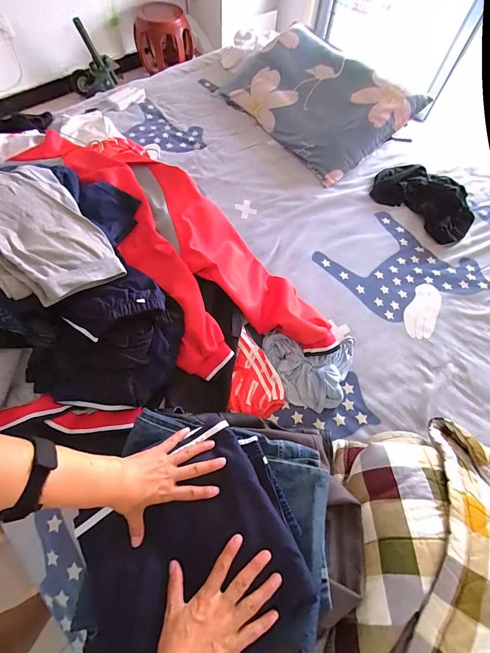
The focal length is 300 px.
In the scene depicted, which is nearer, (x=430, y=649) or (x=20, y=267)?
(x=430, y=649)

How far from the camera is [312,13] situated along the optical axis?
188.9 cm

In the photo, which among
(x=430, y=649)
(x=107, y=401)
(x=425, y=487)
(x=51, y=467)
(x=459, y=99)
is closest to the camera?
(x=51, y=467)

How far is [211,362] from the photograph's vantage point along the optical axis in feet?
2.141

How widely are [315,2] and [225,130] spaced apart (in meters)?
1.592

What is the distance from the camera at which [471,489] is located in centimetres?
48.7

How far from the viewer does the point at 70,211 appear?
0.595m

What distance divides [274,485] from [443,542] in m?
0.255

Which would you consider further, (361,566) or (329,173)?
(329,173)

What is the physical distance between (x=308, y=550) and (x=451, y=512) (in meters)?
0.226

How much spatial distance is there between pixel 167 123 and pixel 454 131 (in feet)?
5.795

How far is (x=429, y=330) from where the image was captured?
76.2 centimetres

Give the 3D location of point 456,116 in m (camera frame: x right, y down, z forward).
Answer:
(1.248, -1.239, 1.750)

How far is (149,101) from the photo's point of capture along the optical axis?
45.05 inches

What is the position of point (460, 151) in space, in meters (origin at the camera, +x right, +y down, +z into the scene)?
(1.347, -1.095, 1.853)

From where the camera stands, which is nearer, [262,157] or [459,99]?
[262,157]

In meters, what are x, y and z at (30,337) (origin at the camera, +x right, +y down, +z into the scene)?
(-0.436, 0.022, 0.604)

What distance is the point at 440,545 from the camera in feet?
1.417

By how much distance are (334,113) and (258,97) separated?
0.308 metres

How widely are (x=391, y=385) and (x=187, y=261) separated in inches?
21.80

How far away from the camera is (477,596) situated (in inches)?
15.66

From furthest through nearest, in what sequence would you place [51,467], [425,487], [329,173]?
[329,173] → [425,487] → [51,467]

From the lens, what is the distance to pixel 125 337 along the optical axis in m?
0.576
